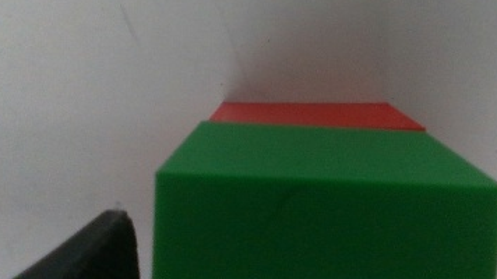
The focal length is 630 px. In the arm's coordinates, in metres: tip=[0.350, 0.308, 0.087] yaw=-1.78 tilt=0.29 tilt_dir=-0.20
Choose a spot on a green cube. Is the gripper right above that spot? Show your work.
Green cube: at (325, 244)
Where the gripper would land: (328, 264)
Error right in the picture: about -0.001 m
Error up in the picture: about 0.009 m
Picture right, in the arm's axes = (cos(yaw), sin(yaw)) = (cos(-1.78), sin(-1.78)) = (-0.208, -0.978)
Picture up, in the arm's axes = (-sin(yaw), cos(yaw)) = (0.978, -0.208)
Move = error right * picture right + error up * picture up = -0.001 * (-0.208, -0.978) + 0.009 * (0.978, -0.208) = (0.009, -0.001) m
Goal = tip + move = (0.350, 0.308) + (0.009, -0.001) = (0.359, 0.307) m
Distance to move = sqrt(0.009^2 + (-0.001)^2) = 0.009 m
Lined up (within 0.02 m)? 0.009 < 0.02, so yes
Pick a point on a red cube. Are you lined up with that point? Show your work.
Red cube: at (319, 115)
Where the gripper would land: (328, 264)
Error right in the picture: about 0.000 m
Error up in the picture: about 0.024 m
Picture right, in the arm's axes = (cos(yaw), sin(yaw)) = (cos(-1.78), sin(-1.78)) = (-0.208, -0.978)
Picture up, in the arm's axes = (-sin(yaw), cos(yaw)) = (0.978, -0.208)
Move = error right * picture right + error up * picture up = 0.000 * (-0.208, -0.978) + 0.024 * (0.978, -0.208) = (0.023, -0.005) m
Goal = tip + move = (0.350, 0.308) + (0.023, -0.005) = (0.373, 0.303) m
Distance to move = sqrt(0.023^2 + (-0.005)^2) = 0.024 m
Lined up (within 0.02 m)? 0.024 >= 0.02, so no
